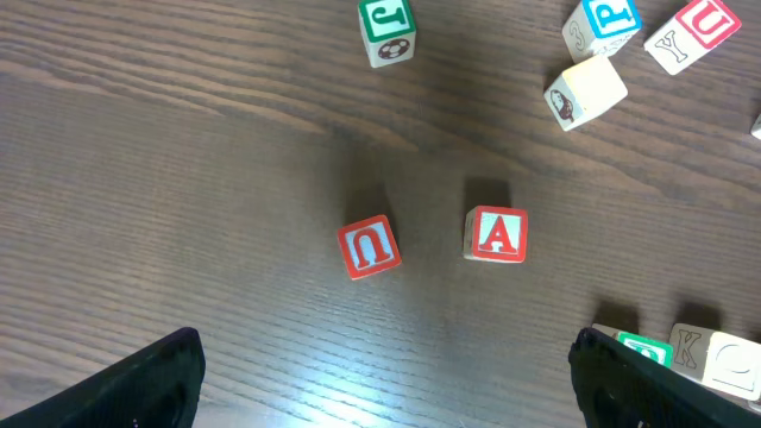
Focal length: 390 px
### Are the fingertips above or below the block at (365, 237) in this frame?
below

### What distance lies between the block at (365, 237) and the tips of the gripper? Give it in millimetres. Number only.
125

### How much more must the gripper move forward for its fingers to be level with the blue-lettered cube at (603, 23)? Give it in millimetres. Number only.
190

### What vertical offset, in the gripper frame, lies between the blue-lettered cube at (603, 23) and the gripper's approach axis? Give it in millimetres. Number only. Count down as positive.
-74

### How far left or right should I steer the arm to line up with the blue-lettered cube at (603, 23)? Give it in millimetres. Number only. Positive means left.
-134

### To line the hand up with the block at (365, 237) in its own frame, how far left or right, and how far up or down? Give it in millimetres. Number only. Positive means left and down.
9, 35

